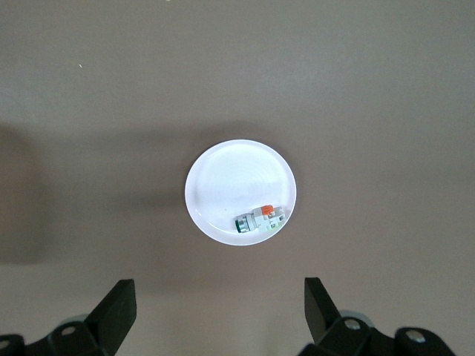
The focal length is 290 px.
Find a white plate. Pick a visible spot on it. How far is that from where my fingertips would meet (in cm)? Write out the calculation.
Where the fingertips would meet: pixel (220, 283), depth ≈ 16.4 cm
White plate: pixel (240, 176), depth ≈ 47.9 cm
Forward = object depth - fingertip depth = 47.9 - 16.4 = 31.5 cm
Right of the fingertips ≈ 1.2 cm
Down from the fingertips ≈ -6.5 cm
Straight-line distance = √(forward² + right² + down²) = √(31.5² + 1.2² + (-6.5)²) = 32.2 cm
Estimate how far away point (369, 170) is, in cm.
48.4
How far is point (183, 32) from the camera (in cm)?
42.8
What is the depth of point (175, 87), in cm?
44.8
